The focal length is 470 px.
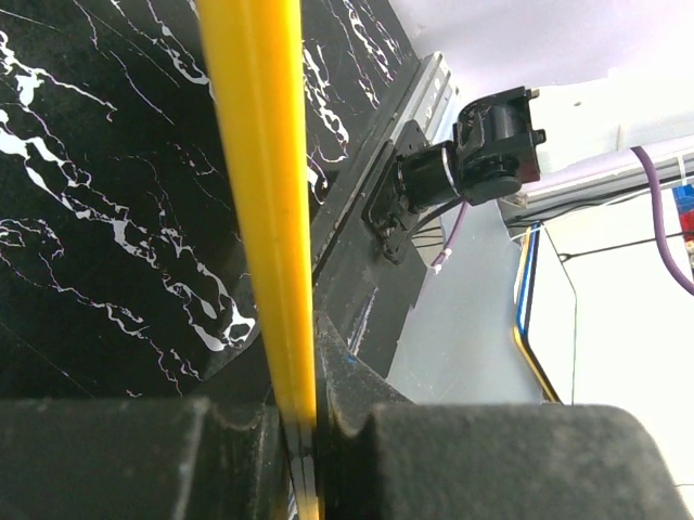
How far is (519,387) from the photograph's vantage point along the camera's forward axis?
711 mm

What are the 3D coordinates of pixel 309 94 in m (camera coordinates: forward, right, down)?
(0.428, -0.035, -0.151)

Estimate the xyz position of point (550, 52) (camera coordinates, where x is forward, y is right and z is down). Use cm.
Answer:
(66.9, 27.9, -28.6)

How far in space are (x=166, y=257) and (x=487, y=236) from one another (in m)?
0.561

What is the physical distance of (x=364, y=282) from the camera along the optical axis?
1.436 ft

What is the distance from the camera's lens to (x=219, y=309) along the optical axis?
11.64 inches

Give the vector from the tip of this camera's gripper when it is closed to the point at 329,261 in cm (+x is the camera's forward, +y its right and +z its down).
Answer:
(25.4, -0.1, -1.8)

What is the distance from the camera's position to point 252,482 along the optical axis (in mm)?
52

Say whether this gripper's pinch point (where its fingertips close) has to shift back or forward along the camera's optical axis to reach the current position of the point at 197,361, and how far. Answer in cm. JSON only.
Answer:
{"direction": "forward", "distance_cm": 12.6}

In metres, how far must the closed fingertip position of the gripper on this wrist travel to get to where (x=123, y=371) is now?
0.141

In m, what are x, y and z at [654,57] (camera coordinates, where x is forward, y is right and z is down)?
(0.639, 0.397, -0.262)

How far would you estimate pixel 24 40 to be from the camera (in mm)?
228

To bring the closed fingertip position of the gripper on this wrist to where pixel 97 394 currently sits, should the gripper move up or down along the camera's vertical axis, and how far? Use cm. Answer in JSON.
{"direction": "down", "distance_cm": 4.8}

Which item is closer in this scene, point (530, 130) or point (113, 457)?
point (113, 457)

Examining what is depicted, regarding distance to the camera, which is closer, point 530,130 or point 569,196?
point 530,130

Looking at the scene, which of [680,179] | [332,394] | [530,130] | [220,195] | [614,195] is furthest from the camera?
[614,195]

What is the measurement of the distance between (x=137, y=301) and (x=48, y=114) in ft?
0.356

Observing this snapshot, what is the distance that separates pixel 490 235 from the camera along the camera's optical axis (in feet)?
2.446

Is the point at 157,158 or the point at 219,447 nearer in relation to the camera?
the point at 219,447

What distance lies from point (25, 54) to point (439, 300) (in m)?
0.451

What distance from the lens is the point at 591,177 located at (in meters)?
0.769

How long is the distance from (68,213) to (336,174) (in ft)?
0.830

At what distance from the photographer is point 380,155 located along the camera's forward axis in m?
0.511

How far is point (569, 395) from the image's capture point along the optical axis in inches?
33.34

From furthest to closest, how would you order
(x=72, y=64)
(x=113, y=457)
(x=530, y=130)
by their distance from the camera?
(x=530, y=130) → (x=72, y=64) → (x=113, y=457)

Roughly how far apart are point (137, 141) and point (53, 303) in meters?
0.109

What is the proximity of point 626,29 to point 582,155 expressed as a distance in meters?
0.326
